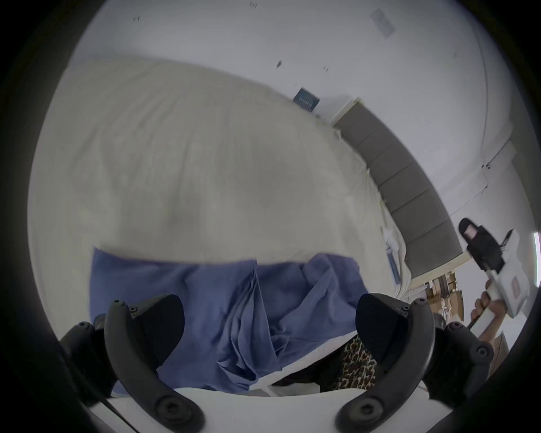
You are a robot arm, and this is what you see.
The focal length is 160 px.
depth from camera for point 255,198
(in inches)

Point 255,198 lies at roughly 11.3 inches from the camera.

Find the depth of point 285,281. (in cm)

In this image, the depth of point 285,281 is roughly 22.4 centimetres.

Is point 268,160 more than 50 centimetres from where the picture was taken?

No

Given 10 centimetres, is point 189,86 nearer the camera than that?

No

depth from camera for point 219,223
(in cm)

The camera sees point 219,223 at a depth of 22.7 centimetres.

